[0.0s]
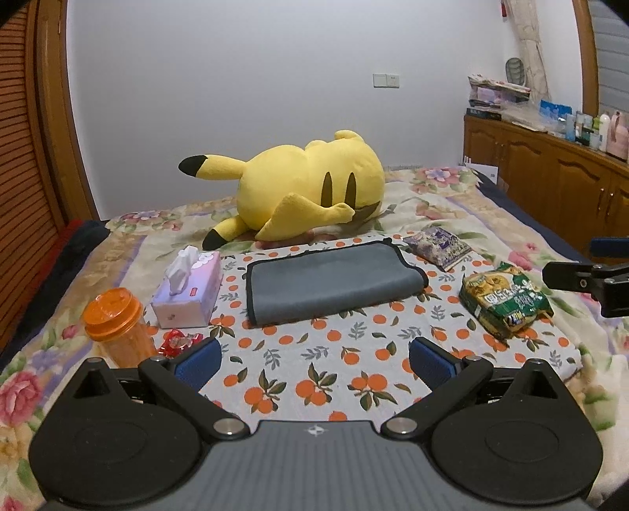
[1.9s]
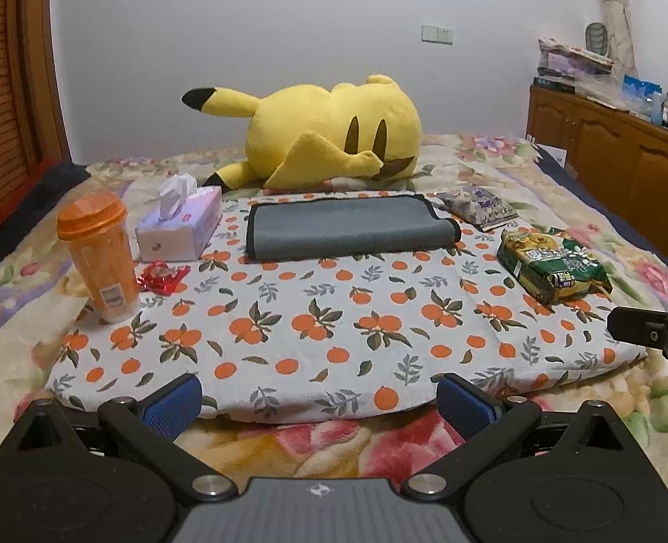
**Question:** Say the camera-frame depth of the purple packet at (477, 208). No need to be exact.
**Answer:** 59 cm

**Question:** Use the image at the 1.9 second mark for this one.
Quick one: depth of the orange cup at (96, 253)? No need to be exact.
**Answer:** 32 cm

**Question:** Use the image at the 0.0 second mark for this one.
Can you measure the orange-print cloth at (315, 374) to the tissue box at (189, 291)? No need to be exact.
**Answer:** 24 cm

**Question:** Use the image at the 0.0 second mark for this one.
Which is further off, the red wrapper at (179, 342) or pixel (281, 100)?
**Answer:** pixel (281, 100)

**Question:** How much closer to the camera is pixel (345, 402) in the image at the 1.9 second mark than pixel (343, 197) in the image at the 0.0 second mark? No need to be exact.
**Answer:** 41 cm

